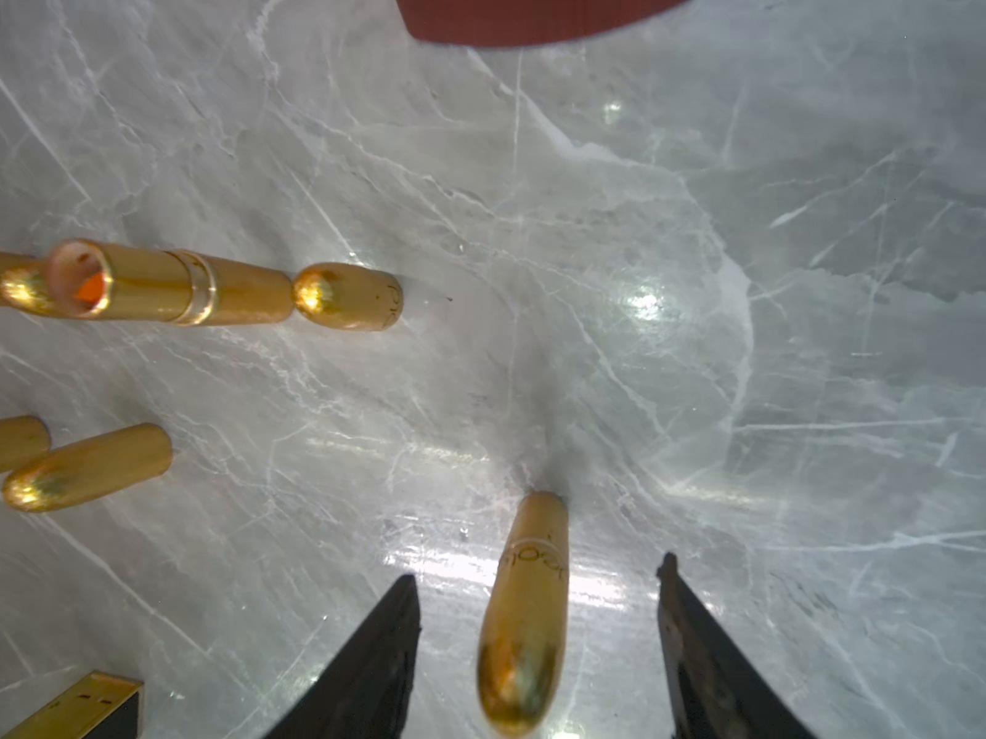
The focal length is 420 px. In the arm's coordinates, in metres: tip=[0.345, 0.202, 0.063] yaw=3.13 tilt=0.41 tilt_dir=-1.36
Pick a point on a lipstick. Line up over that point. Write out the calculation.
Lipstick: pixel (524, 608)
Where the gripper would land: (542, 597)
Gap right in the picture ≈ -0.003 m
Gap up in the picture ≈ 0.003 m
Picture right, in the arm's axes = (cos(yaw), sin(yaw)) = (cos(3.13), sin(3.13)) = (-1.000, 0.012)
Picture up, in the arm's axes = (-sin(yaw), cos(yaw)) = (-0.012, -1.000)
Move = gap right * picture right + gap up * picture up = -0.003 * (-1.000, 0.012) + 0.003 * (-0.012, -1.000) = (0.003, -0.003) m
Target = tip + move = (0.345, 0.202) + (0.003, -0.003) = (0.348, 0.199) m
Length of the move = sqrt(0.003^2 + (-0.003)^2) = 0.004 m
Lined up already (within 0.02 m)? 0.004 < 0.02, so yes
